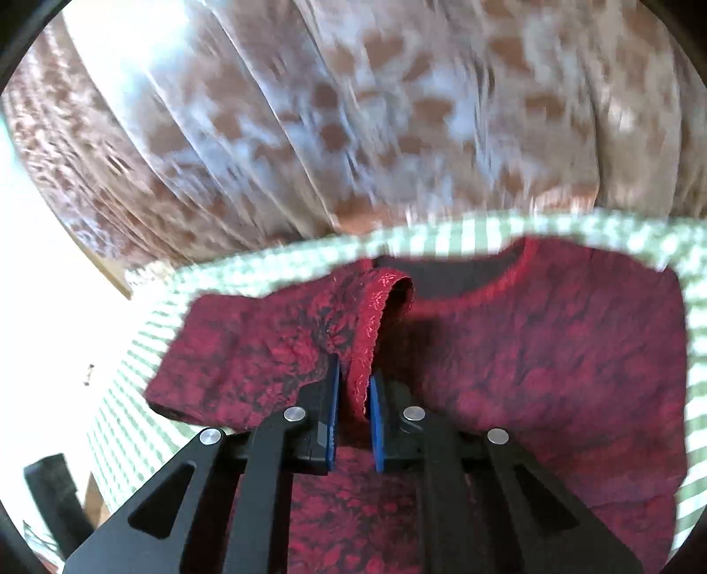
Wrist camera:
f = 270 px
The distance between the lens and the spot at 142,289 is 29.0 inches.
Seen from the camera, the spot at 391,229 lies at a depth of 13.8 inches.
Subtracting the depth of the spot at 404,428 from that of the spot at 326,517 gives 2.4 inches.
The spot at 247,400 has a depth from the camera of 8.6 inches.
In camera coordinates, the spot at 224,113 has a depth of 8.9 inches.
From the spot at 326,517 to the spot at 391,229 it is 12.8 inches.
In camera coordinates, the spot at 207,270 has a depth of 20.3 inches.
